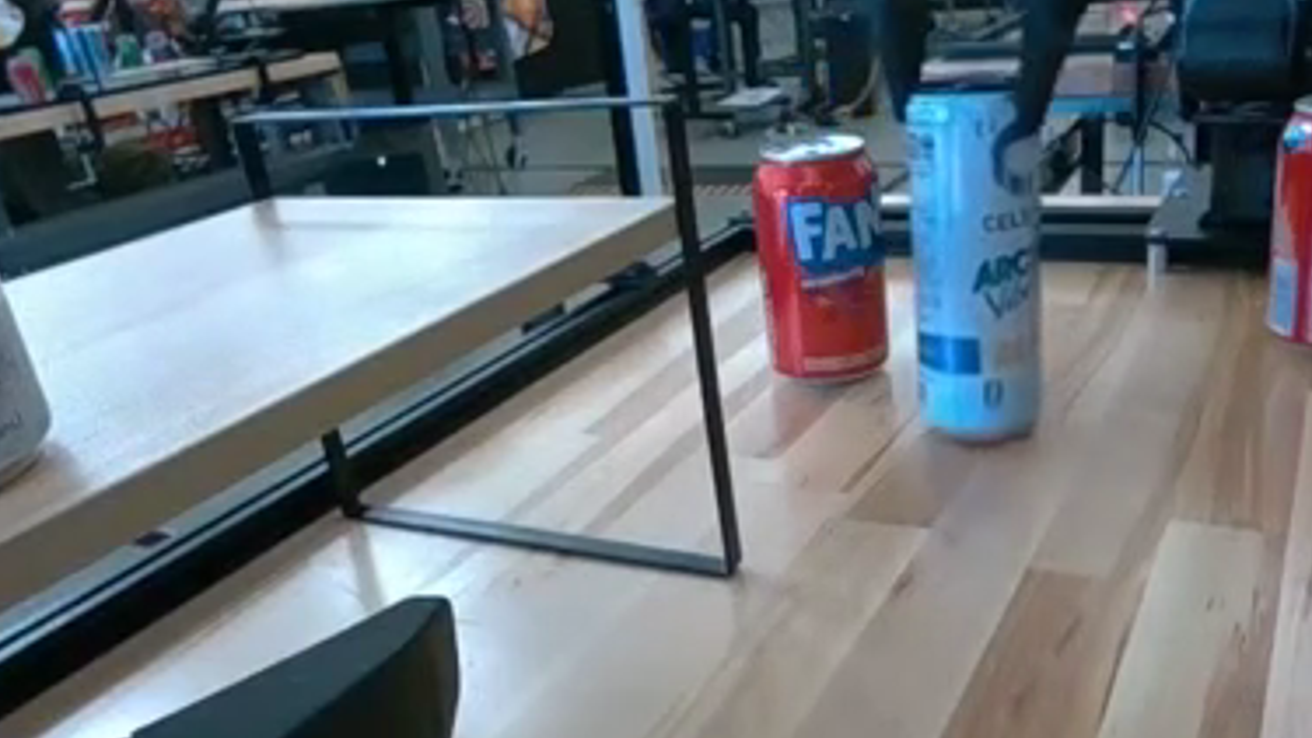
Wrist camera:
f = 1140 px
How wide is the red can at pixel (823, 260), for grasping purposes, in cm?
6.1 cm
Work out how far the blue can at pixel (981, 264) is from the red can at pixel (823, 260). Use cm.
10.9 cm
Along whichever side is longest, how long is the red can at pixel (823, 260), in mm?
128 mm
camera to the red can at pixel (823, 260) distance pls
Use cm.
57.7 cm
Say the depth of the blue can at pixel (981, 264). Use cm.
49.2 cm
